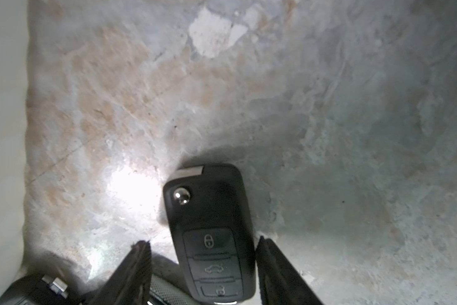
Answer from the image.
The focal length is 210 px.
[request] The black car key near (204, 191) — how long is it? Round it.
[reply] It's about 6 cm long.
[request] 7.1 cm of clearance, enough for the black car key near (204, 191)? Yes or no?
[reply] yes
